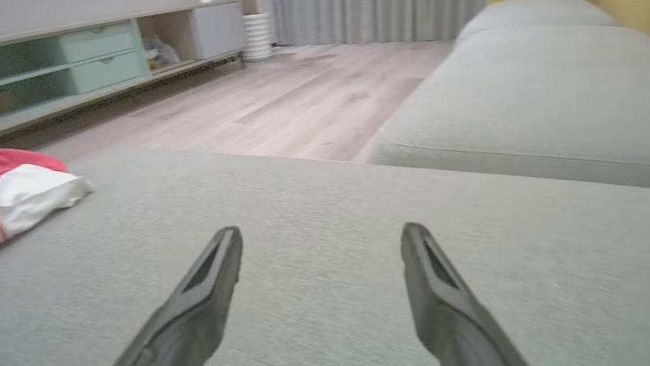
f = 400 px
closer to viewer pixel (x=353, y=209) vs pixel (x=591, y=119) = pixel (x=353, y=209)
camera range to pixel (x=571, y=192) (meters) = 0.344
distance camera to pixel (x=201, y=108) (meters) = 2.177
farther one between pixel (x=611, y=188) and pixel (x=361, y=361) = pixel (x=611, y=188)
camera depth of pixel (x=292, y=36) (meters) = 3.939
